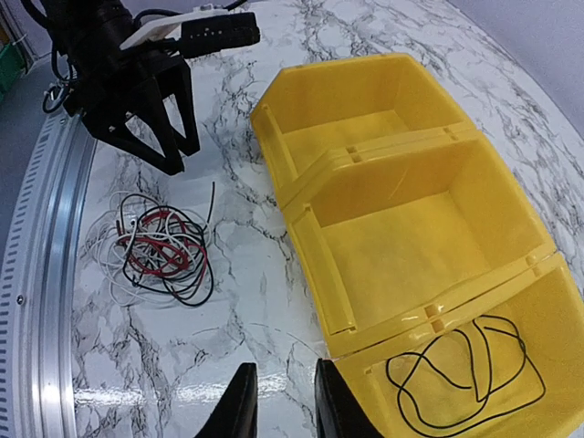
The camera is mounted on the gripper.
The point at (378, 373) lies at roughly twenty-one centimetres from the camera.
In this image, the depth of the point at (201, 422) is roughly twenty centimetres.
As for the point at (476, 33) and the point at (143, 49), the farther away is the point at (476, 33).
